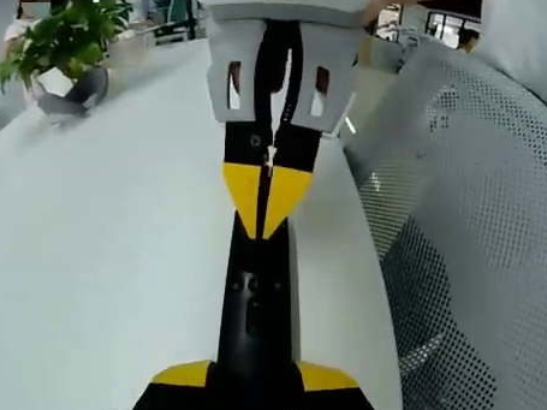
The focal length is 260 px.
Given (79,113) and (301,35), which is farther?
(79,113)

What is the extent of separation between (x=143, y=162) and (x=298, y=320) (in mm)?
220

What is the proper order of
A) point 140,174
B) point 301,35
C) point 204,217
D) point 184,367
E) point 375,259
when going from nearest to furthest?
point 184,367, point 301,35, point 375,259, point 204,217, point 140,174

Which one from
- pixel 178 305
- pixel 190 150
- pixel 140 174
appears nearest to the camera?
pixel 178 305

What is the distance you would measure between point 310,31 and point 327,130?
5.3 centimetres

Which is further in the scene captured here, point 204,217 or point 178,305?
point 204,217

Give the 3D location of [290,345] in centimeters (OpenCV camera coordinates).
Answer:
(0.9, 6.5, 10.5)

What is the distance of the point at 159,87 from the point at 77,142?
0.22 metres

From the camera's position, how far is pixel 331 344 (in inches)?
4.90

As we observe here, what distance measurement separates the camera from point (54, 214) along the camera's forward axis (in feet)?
0.62

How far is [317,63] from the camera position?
0.11 meters

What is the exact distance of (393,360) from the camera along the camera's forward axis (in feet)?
0.38

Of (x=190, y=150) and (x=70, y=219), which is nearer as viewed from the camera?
(x=70, y=219)

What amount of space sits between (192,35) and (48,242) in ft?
5.65

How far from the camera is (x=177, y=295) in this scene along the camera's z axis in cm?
14.2

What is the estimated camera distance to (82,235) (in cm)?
17.2

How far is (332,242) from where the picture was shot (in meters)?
0.18

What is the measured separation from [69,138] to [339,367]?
471 mm

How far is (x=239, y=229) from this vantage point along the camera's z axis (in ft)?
0.54

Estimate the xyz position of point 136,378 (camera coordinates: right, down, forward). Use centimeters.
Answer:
(-7.6, 9.4, 10.1)

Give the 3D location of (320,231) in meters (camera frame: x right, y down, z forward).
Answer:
(0.035, 0.019, 0.184)

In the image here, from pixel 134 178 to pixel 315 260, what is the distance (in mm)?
188

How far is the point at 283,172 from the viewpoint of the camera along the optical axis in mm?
133
